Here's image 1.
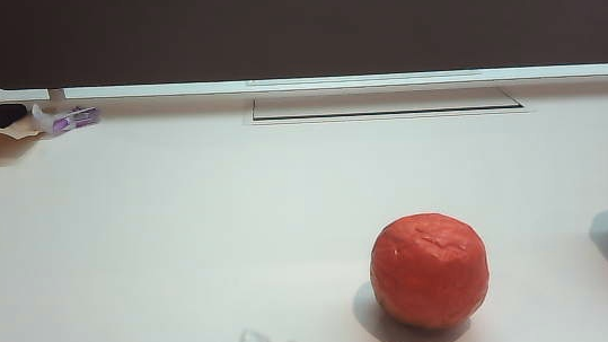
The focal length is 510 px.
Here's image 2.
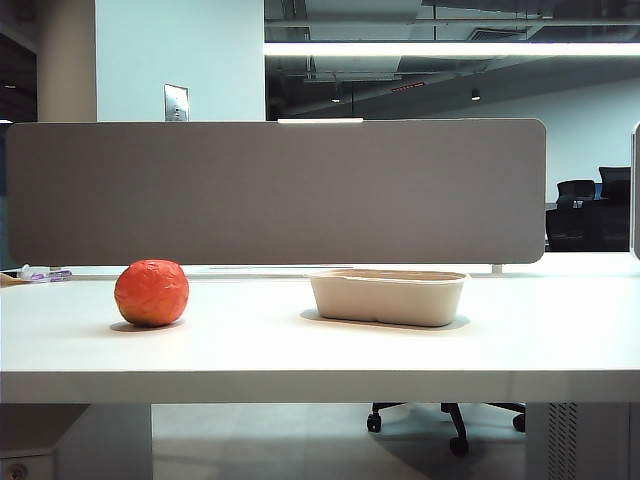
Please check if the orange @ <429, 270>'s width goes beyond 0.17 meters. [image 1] no
